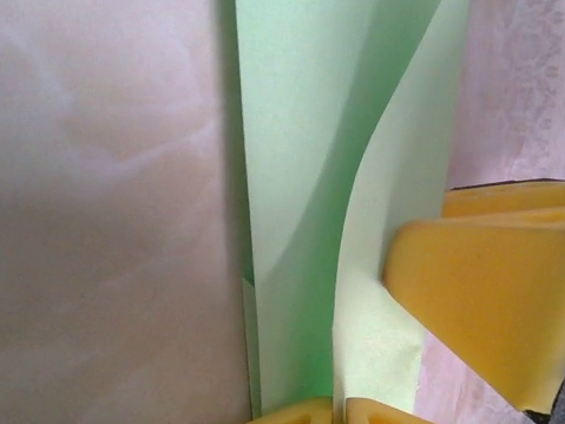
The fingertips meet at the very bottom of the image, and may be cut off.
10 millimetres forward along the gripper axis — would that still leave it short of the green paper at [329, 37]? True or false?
True.
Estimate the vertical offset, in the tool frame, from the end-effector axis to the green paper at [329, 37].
70 millimetres up.
